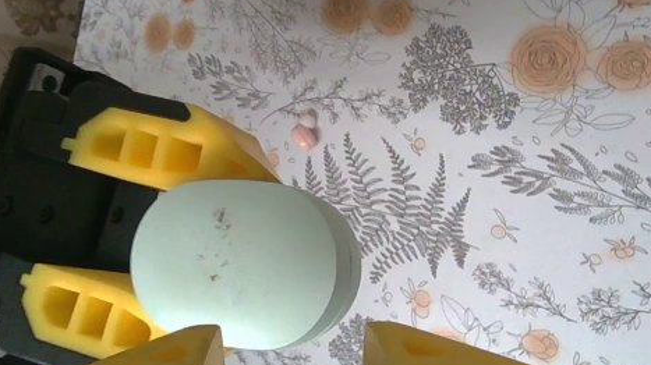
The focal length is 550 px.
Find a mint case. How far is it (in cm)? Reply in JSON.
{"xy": [234, 266], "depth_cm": 12.9}
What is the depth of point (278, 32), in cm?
43.8
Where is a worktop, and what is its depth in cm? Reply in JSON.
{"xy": [562, 224], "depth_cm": 30.2}
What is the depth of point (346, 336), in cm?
38.4
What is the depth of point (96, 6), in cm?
60.5
